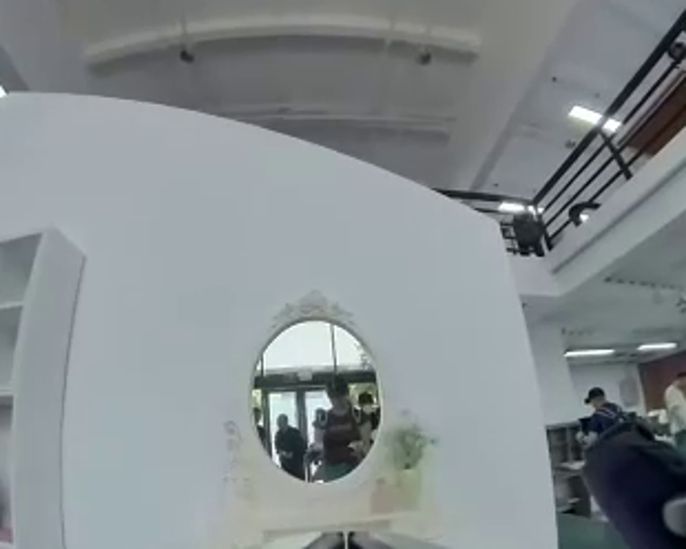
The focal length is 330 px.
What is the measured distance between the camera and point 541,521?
35.26 inches

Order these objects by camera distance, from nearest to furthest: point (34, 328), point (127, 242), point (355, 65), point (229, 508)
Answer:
point (229, 508) < point (34, 328) < point (127, 242) < point (355, 65)

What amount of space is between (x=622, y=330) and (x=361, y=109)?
5762 mm

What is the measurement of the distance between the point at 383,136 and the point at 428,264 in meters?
5.043

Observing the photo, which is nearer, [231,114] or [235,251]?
[235,251]

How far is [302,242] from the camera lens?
138.4 centimetres

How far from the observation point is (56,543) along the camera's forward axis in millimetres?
687

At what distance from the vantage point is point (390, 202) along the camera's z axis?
61.67 inches

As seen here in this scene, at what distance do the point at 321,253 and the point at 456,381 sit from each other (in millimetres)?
726

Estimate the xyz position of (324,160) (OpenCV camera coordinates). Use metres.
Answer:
(-0.091, -0.564, 1.671)

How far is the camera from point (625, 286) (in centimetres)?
350.3

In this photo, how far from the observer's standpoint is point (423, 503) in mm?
829

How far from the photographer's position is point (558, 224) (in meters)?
3.775

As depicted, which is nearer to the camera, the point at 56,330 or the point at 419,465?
the point at 419,465

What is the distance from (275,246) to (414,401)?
31.99 inches

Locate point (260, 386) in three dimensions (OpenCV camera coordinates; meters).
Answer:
(-0.291, 0.379, 1.082)

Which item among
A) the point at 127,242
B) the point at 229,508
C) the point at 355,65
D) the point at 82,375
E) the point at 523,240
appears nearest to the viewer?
the point at 229,508

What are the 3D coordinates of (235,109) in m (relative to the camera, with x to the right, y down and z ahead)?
(-1.653, -2.665, 5.157)

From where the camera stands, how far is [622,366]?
5.101 m

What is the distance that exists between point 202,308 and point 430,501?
107.7cm

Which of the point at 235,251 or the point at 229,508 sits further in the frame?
the point at 235,251

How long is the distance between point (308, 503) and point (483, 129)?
5.676 metres

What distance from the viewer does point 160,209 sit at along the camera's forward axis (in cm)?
143.9
